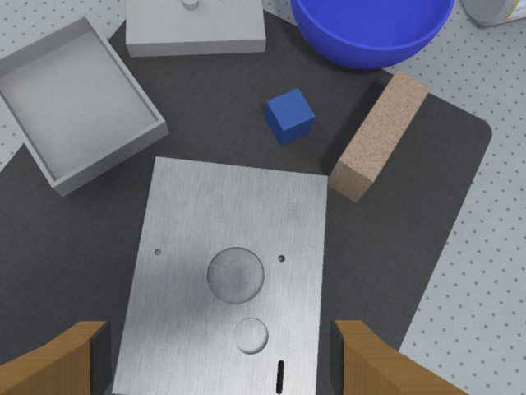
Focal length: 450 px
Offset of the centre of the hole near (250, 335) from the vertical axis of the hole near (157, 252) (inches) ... 3.4
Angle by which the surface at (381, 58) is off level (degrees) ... 84
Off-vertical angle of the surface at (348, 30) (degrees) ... 90
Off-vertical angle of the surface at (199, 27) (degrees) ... 90
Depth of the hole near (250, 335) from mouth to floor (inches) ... 0.3
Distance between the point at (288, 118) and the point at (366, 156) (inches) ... 2.8
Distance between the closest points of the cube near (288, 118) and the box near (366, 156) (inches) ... 1.4
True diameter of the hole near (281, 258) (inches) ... 0.2
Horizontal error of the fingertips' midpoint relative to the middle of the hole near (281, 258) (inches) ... 2.8
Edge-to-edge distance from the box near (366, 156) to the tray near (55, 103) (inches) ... 5.4
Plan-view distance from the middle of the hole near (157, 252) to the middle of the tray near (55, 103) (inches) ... 6.0
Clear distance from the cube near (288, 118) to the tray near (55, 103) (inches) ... 3.2
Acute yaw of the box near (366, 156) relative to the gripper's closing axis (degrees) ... 57
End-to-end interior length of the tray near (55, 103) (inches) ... 4.7
